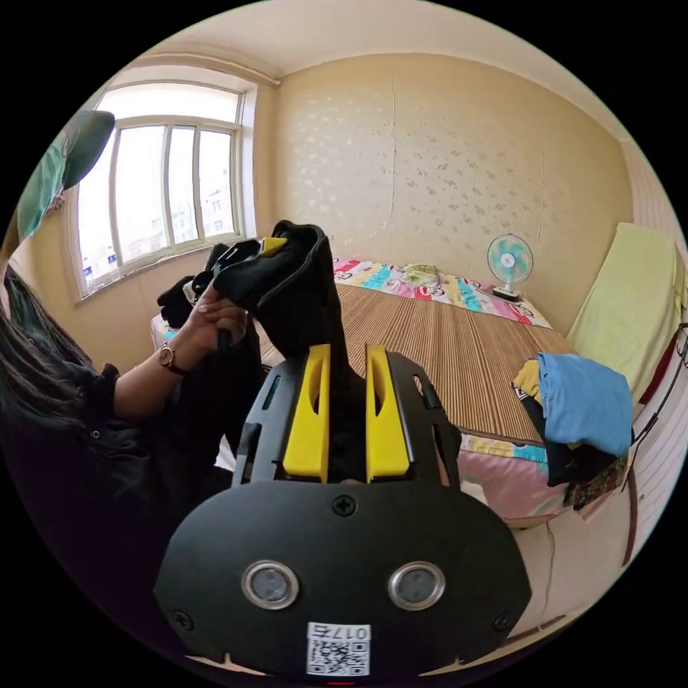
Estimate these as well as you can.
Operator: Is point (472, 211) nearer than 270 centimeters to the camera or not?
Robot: yes
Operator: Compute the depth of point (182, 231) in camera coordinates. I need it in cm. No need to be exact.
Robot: 120 centimeters
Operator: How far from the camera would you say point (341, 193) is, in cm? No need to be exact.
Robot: 148 centimeters
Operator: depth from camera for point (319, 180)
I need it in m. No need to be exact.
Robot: 1.48 meters
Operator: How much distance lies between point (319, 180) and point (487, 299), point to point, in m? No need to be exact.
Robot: 1.75 meters
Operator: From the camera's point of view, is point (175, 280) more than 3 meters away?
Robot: no
